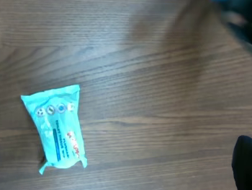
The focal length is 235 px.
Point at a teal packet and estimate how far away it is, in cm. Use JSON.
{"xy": [59, 126], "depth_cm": 34.4}
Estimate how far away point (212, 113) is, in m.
0.43
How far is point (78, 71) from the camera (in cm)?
38.0
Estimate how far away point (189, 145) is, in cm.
41.7
